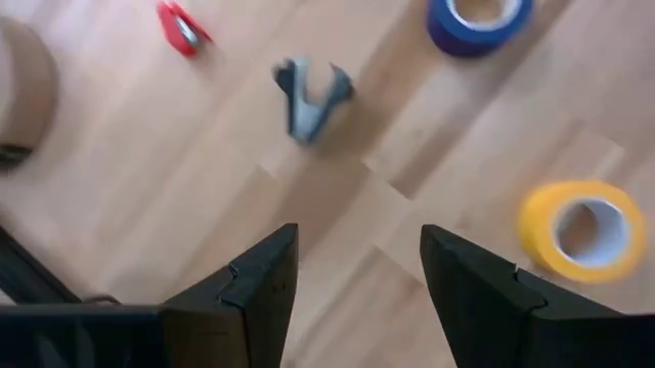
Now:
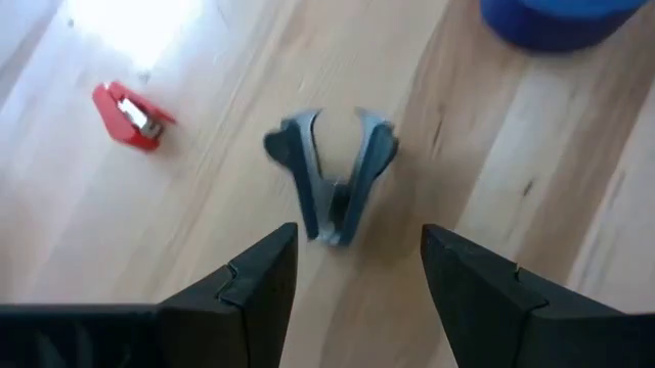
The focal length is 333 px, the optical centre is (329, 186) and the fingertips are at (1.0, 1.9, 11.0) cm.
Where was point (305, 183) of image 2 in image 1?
[294, 102]
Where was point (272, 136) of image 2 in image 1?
[282, 71]
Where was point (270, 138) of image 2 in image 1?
[280, 72]
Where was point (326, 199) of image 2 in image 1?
[304, 115]
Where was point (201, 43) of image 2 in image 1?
out of view
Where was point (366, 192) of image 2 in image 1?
[329, 114]
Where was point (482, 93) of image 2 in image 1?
[412, 71]
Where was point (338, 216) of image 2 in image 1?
[309, 125]
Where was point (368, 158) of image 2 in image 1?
[333, 96]
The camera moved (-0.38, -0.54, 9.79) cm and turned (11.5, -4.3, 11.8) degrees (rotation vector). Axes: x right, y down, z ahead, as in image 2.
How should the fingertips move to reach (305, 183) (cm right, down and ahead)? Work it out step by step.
Same point in image 1: (294, 102)
Lens distortion: small
Corrected for the turn = (294, 102) rotated by (-11.5, 4.3, -11.8) degrees = (311, 176)
Shift in y = 176 - 183 = -7 px, too small to triangulate
Depth ≈ 13.2 cm
Right of the camera = (x - centre x) × depth / focal length = (305 - 329) × 13.2 / 333 = -1.0 cm
Down from the camera = (y - centre y) × depth / focal length = (183 - 186) × 13.2 / 333 = -0.1 cm
Offset = (right, down, depth) - fingertips = (-1.0, -0.1, 13.2) - (1.0, 1.9, 11.0) = (-2.0, -2.0, 2.2) cm
Is that point where the fingertips would close? no
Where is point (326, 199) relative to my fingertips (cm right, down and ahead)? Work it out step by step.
Same point in image 1: (304, 115)
Lens distortion: small
Corrected for the turn = (304, 115) rotated by (-11.5, 4.3, -11.8) degrees = (322, 186)
Shift in y = 186 - 199 = -13 px
Pixels from centre = 186 - 186 = 0 px
Depth = (focal length × move down - pixels from centre × move ahead) / shift = (333 × (-0.54) - 0 × 9.79) / (-13) = (-179.82 - 0) / (-13) = -179.82 / (-13) = 13.8 cm
Right of the camera = (x - centre x) × depth / focal length = (326 - 329) × 13.8 / 333 = -0.1 cm
Down from the camera = (y - centre y) × depth / focal length = (199 - 186) × 13.8 / 333 = 0.5 cm
Offset = (right, down, depth) - fingertips = (-0.1, 0.5, 13.8) - (1.0, 1.9, 11.0) = (-1.1, -1.4, 2.8) cm
Is that point where the fingertips would close? no
